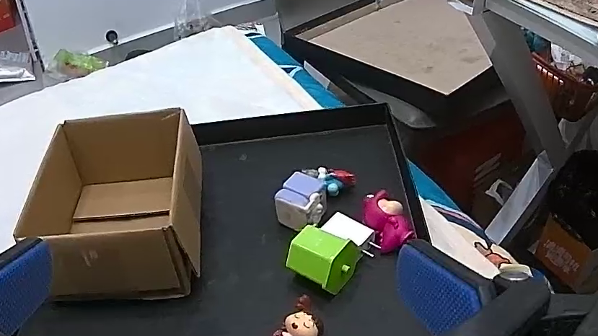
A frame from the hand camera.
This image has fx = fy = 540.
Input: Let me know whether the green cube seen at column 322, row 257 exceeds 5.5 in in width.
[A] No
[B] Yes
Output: A
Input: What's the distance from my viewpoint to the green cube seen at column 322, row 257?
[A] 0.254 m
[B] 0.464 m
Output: B
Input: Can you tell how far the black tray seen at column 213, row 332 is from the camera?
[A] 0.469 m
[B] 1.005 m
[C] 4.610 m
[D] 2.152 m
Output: A
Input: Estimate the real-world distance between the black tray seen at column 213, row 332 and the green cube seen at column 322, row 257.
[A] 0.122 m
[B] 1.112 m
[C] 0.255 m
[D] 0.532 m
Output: A
